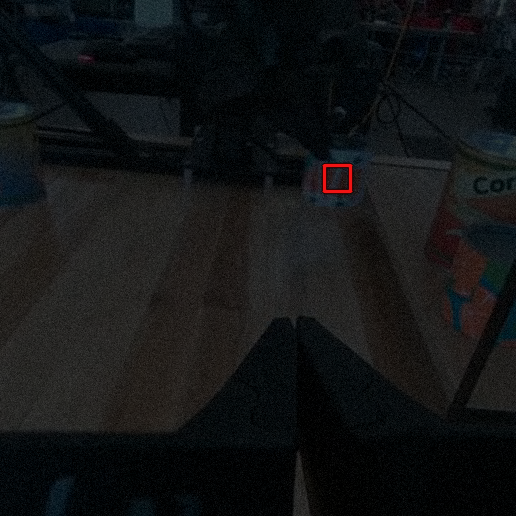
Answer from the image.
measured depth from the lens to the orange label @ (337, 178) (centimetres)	48.4
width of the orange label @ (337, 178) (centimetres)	6.0
